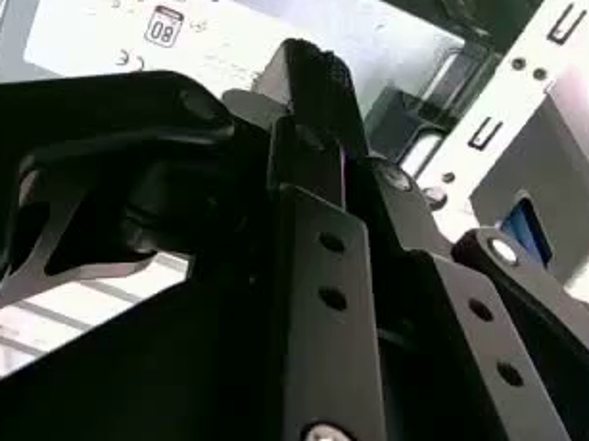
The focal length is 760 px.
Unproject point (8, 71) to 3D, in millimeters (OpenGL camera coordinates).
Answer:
(-86, 44, -219)

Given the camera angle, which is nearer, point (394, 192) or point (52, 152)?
point (52, 152)

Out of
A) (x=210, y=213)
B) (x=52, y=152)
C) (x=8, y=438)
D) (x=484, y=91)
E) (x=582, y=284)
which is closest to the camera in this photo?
(x=8, y=438)

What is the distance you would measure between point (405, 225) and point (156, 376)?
0.168ft

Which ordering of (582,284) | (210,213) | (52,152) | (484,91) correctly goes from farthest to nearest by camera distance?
(582,284) → (484,91) → (210,213) → (52,152)

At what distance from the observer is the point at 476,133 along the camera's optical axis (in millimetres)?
219

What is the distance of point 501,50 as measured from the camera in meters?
0.215

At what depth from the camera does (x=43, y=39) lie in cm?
21.3

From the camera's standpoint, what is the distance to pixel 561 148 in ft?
1.110

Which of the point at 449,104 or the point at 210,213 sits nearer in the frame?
the point at 210,213

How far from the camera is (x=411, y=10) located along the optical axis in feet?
0.702

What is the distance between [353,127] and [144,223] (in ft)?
0.153

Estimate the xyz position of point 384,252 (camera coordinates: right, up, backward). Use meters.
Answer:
(0.013, -0.004, -0.111)

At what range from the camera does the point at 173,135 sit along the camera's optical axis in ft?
0.340

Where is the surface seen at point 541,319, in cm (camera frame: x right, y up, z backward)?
(3.4, -1.3, -10.9)

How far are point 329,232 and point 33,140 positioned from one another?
0.038 meters

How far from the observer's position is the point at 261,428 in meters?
0.066

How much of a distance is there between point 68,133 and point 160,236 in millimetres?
24

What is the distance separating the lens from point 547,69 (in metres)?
0.206

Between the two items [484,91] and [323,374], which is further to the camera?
[484,91]

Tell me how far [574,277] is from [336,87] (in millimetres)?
177

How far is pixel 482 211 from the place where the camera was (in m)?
0.417
